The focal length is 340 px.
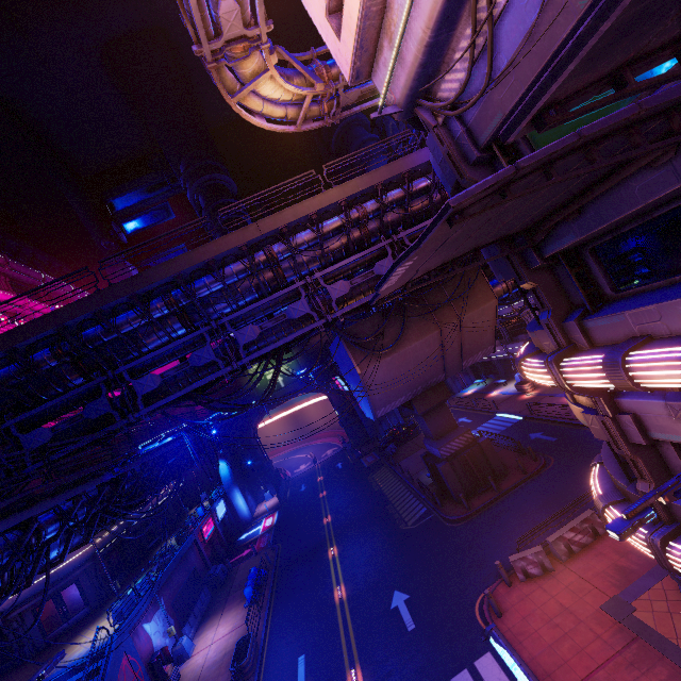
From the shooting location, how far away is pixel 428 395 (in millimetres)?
23781

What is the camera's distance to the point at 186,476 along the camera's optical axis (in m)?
46.4

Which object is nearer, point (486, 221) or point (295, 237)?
point (486, 221)

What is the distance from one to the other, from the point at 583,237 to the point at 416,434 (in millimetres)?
38205

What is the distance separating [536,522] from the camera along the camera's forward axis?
17672 mm

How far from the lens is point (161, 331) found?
16.1 meters

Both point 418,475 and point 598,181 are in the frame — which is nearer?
point 598,181

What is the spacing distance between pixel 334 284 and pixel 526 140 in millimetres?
10521

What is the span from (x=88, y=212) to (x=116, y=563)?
57.7 metres

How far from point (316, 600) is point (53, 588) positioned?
18775 millimetres

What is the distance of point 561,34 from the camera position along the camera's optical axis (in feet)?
18.2

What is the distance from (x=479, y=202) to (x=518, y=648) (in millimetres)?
15709

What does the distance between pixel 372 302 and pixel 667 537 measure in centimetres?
862

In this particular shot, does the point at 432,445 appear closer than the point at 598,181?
No

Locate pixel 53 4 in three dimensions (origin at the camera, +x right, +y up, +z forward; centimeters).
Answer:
(-3682, 4310, 4372)

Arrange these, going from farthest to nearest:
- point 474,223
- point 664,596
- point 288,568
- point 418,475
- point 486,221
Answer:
1. point 418,475
2. point 288,568
3. point 664,596
4. point 486,221
5. point 474,223

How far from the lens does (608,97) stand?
224 cm

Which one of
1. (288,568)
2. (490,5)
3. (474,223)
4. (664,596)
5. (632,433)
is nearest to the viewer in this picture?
(474,223)

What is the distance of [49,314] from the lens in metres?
13.7

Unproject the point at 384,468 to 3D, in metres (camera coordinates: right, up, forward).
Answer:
(4.74, -13.77, 36.56)

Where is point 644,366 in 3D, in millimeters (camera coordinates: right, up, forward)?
(5395, -463, 6047)

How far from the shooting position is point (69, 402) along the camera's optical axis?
15.4 meters

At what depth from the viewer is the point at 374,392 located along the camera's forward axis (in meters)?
21.5
